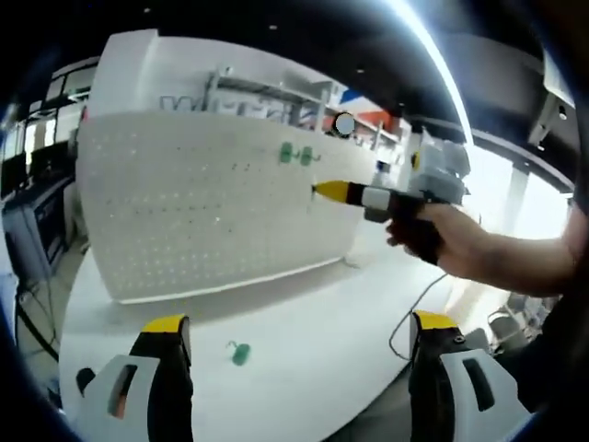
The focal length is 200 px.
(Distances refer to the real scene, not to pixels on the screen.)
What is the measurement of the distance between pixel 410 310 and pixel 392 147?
4583mm

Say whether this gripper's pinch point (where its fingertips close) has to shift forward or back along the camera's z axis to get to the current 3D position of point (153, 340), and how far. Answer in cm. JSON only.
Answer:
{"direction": "back", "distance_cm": 6.0}

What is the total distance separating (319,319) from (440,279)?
0.56 metres

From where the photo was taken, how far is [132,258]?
263 mm

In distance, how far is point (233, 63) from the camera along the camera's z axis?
193.8 centimetres

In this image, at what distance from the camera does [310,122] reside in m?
2.73

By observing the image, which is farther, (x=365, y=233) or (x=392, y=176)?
(x=392, y=176)

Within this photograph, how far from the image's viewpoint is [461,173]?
155 mm

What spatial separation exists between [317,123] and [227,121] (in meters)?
2.53

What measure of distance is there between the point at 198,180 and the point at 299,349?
1.154 ft

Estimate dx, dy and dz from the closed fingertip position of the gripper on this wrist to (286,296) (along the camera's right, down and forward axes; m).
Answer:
(-0.024, 0.120, 0.325)

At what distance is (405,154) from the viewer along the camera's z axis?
14.387ft

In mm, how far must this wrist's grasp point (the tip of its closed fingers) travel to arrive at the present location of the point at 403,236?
155

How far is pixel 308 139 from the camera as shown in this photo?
381mm

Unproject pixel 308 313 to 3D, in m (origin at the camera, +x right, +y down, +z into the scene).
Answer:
(0.025, 0.198, 0.408)

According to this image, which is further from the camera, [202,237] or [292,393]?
[202,237]

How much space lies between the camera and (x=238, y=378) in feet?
0.77

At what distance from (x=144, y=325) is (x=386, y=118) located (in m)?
5.25

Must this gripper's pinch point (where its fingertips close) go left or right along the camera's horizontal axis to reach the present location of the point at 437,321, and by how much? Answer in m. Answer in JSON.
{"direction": "right", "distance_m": 0.079}

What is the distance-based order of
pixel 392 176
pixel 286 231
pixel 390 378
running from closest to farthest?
pixel 390 378 < pixel 286 231 < pixel 392 176

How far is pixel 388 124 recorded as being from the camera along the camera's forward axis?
401.8 cm

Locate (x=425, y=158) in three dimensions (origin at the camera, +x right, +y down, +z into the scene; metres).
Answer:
(0.142, -0.074, 0.175)

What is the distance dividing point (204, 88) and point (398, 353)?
3.01 m

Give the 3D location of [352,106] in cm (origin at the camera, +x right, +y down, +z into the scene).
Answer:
(114.1, -245.0, 339.6)

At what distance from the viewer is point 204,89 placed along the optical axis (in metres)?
1.93

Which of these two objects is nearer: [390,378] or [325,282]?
[390,378]

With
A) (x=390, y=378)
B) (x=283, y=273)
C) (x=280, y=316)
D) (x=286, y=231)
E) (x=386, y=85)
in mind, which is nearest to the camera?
(x=390, y=378)
